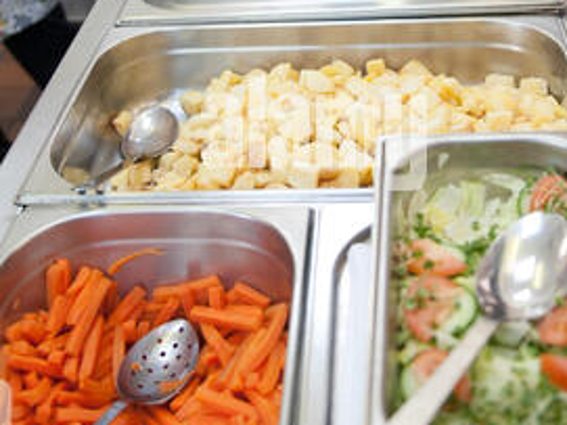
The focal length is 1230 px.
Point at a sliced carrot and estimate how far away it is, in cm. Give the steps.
Pixel: (91, 350)
Opposite edges: (82, 384), (101, 317)
Size in the image = √((101 - 82)² + (384 - 317)²) = 70 px
Physical size ≈ 5.6 cm
Depth = focal length × physical size / size in the image = 1230 × 5.6 / 70 = 98.4 cm
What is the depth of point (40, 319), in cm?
102.3
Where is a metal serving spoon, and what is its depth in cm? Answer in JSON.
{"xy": [501, 300], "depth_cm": 83.9}
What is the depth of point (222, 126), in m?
1.214
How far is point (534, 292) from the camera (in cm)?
84.0
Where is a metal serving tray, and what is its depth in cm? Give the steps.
Pixel: (266, 49)
Opposite edges: (61, 116), (563, 32)
Size in the image = √((563 - 61)² + (116 - 32)²) = 509 px
Physical size ≈ 53.5 cm
Depth = focal length × physical size / size in the image = 1230 × 53.5 / 509 = 129.3 cm
